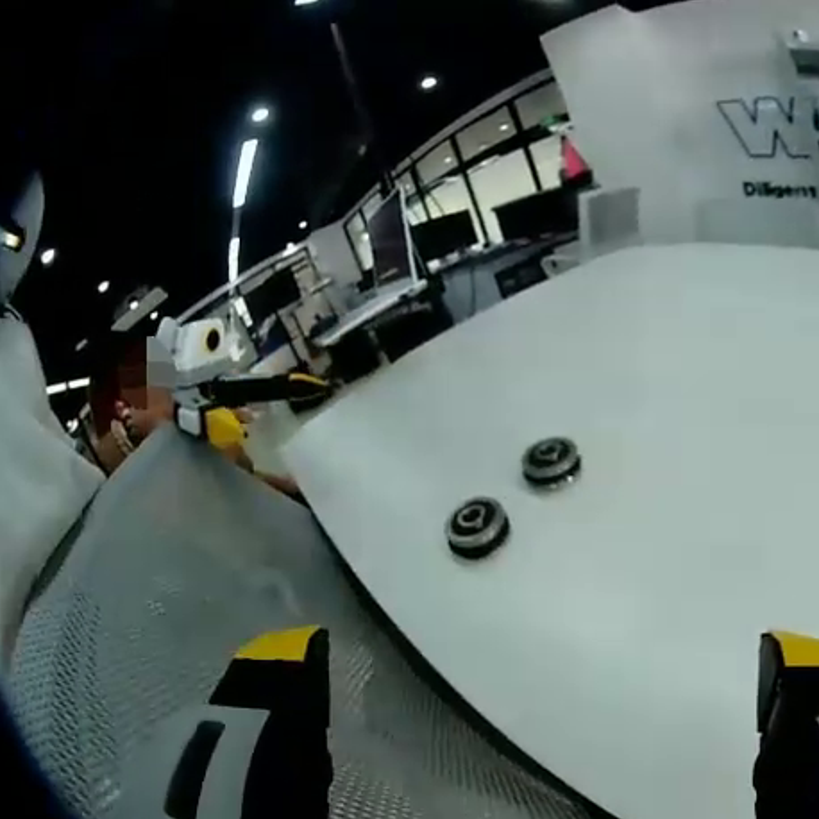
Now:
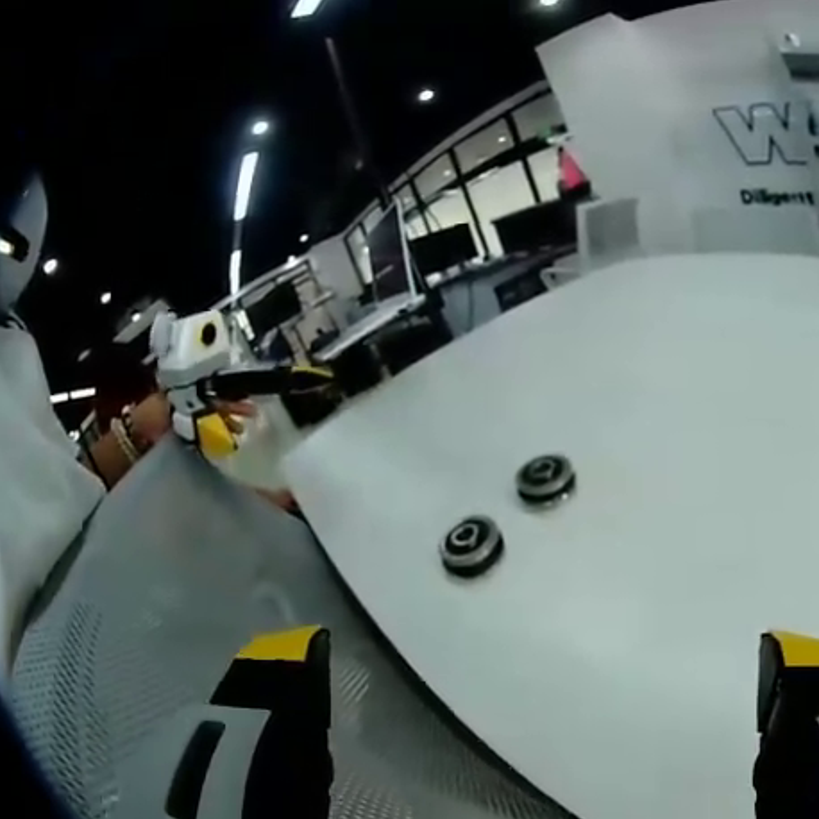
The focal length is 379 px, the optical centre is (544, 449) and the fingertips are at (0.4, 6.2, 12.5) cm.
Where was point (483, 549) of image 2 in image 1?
[489, 531]
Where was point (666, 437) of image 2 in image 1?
[670, 423]
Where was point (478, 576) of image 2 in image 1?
[484, 558]
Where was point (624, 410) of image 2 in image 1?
[628, 396]
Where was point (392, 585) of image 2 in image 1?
[396, 568]
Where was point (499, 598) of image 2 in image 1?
[505, 582]
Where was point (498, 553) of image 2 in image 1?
[504, 535]
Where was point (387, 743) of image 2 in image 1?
[392, 728]
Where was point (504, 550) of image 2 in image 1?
[509, 532]
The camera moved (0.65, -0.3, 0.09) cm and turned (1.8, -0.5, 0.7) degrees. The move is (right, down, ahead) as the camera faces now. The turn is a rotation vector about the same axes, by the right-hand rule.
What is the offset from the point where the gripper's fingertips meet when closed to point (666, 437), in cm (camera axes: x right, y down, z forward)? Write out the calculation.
In image 1: (670, 423)
Lens distortion: small
With the camera's turn undone = (670, 423) rotated by (-1.8, 0.5, -0.7) degrees = (673, 433)
Shift in x = 673 − 666 = 7 px, too small to triangulate
Depth ≈ 29.5 cm
Right of the camera ≈ 9.8 cm
Down from the camera ≈ -1.0 cm
From the fingertips = (right, down, depth) − fingertips = (9.8, -1.0, 29.5) − (0.4, 6.2, 12.5) = (9.4, -7.2, 17.0) cm
Is that point where the fingertips would close? no
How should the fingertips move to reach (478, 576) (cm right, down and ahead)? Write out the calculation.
In image 1: (484, 558)
Lens distortion: too large to triangulate
Depth ≈ 22.9 cm
Right of the camera ≈ -4.2 cm
Down from the camera ≈ 8.1 cm
From the fingertips = (right, down, depth) − fingertips = (-4.2, 8.1, 22.9) − (0.4, 6.2, 12.5) = (-4.6, 1.9, 10.4) cm
Is that point where the fingertips would close? no
